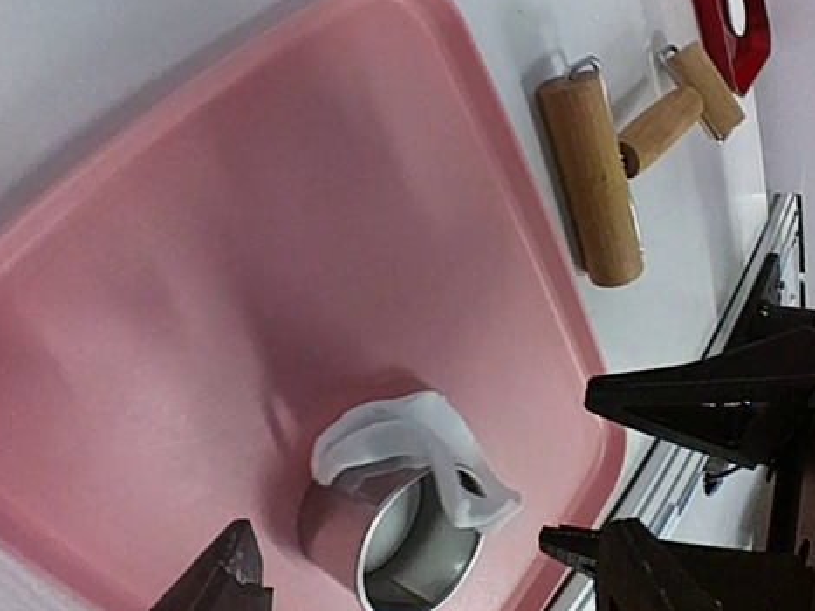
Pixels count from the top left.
is the wooden roller at (573, 103) less than 10 mm across
Write 1 for yes and 0 for no.
=> 0
State which way the handle at (665, 121) must move sideways for it to be horizontally centred in the photo.
=> left
